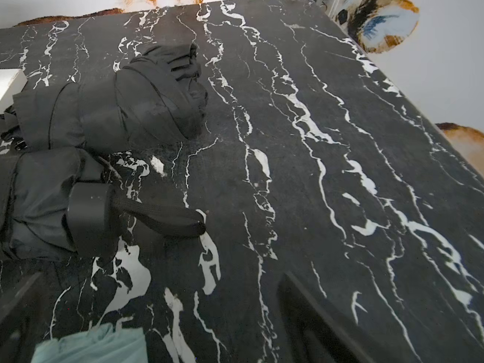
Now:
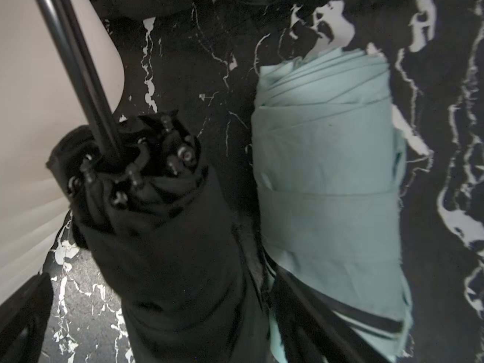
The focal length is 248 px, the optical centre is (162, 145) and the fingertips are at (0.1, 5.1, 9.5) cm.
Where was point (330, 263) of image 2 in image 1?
out of view
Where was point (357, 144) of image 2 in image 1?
out of view
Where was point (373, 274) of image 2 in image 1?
out of view
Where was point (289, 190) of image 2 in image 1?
out of view
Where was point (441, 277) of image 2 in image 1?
out of view
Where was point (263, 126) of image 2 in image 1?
out of view
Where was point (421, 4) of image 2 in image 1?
[204, 243]
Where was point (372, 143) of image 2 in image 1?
out of view
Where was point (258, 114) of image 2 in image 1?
out of view
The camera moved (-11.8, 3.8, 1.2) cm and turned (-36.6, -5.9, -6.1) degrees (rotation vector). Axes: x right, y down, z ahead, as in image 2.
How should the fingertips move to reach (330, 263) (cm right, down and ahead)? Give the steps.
In image 1: out of view, so can't triangulate
Depth by eye ≈ 11.8 cm
Right of the camera ≈ 8.0 cm
Down from the camera ≈ 5.2 cm
Offset = (right, down, depth) - fingertips = (8.0, 5.2, 11.8) - (0.1, 5.1, 9.5) = (7.9, 0.1, 2.3) cm
Would the fingertips close on that exact spot? no
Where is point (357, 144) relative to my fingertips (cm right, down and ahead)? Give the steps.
In image 1: out of view, so can't triangulate
Depth by eye ≈ 11.2 cm
Right of the camera = (x - centre x) * depth / focal length = (357 - 162) * 11.2 / 248 = 8.8 cm
Down from the camera = (y - centre y) * depth / focal length = (144 - 145) * 11.2 / 248 = 0.0 cm
Offset = (right, down, depth) - fingertips = (8.8, 0.0, 11.2) - (0.1, 5.1, 9.5) = (8.7, -5.1, 1.7) cm
Would the fingertips close on that exact spot? no
